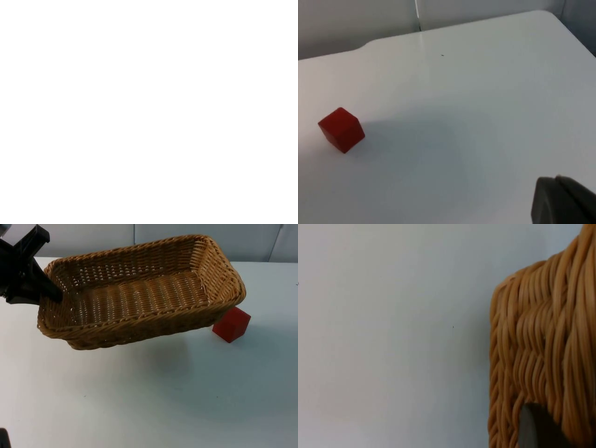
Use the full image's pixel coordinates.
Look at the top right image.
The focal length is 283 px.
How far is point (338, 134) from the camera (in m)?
0.47
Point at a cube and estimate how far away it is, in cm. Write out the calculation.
Position in the image: (342, 130)
Edges: (330, 114), (355, 144)
Size in pixels = sqrt((355 - 330)^2 + (144 - 114)^2) = 39 px
Actual size: about 6.8 cm
Depth = focal length * actual size / size in pixels = 283 * 6.8 / 39 = 49.3 cm
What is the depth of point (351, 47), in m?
0.76
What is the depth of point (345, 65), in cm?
65.9
